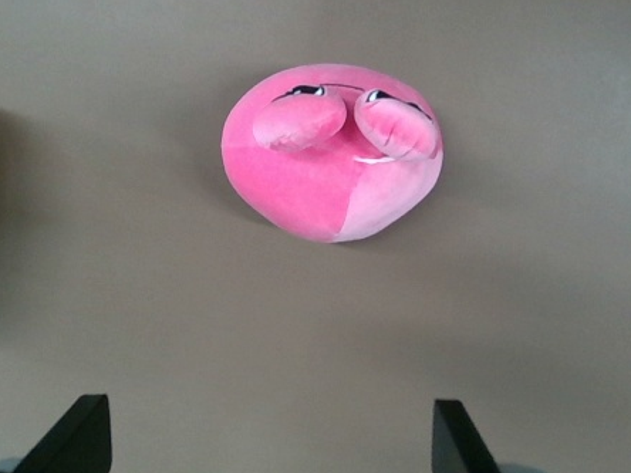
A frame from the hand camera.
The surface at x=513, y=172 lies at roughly 20.9 inches from the camera.
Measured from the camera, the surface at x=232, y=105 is 20.7 inches away.
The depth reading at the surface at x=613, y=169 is 20.8 inches.
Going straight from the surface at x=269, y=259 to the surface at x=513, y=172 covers 10.1 inches.
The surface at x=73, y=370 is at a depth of 23.6 inches.
